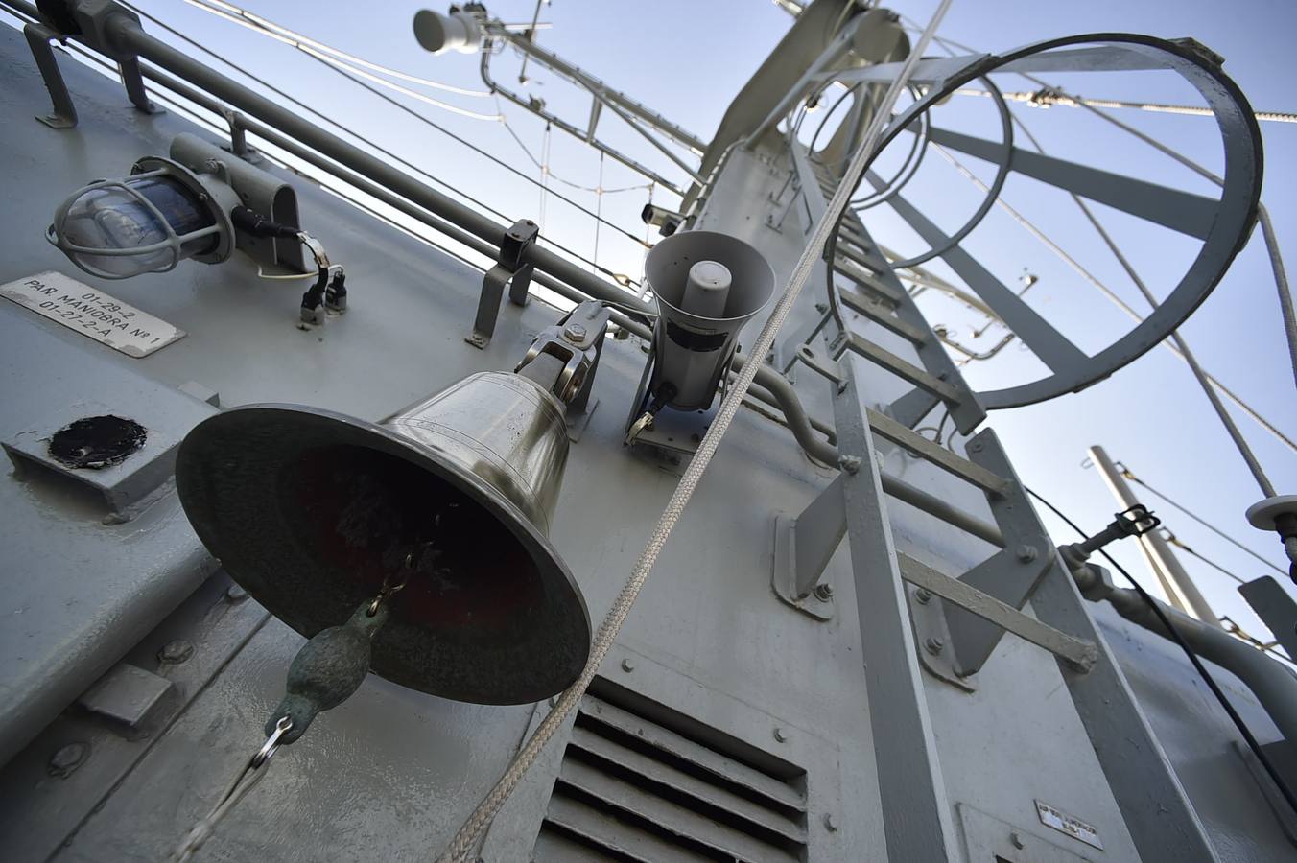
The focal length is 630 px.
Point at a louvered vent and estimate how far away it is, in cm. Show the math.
Position in the image: (668, 790)
Edges: (559, 773), (803, 811)
Size in the image = sqrt((803 - 559)^2 + (811 - 773)^2) = 247 px
Real size: about 30.4 cm
Depth = focal length * real size / size in the image = 630 * 30.4 / 247 = 77.5 cm
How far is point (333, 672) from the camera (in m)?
0.494
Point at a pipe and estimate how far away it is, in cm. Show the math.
Position in the image: (345, 151)
Edges: (107, 28), (645, 307)
Size in the image = sqrt((645 - 107)^2 + (307 - 28)^2) = 606 px
Real size: about 119.0 cm
Depth = focal length * real size / size in the image = 630 * 119.0 / 606 = 123.7 cm
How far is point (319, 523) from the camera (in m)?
0.613
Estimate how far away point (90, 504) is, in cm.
64.8
